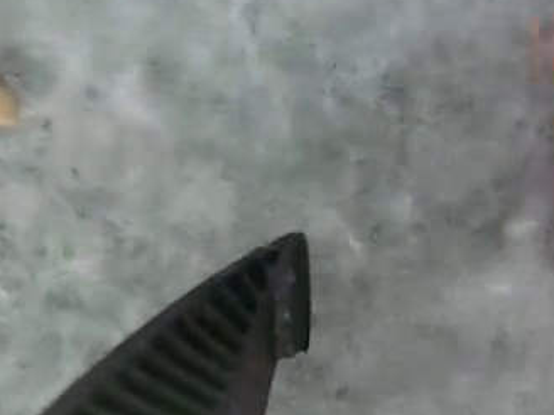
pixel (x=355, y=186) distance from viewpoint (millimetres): 128
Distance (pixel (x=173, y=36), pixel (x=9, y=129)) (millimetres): 28
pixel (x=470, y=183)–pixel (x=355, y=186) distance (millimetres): 20
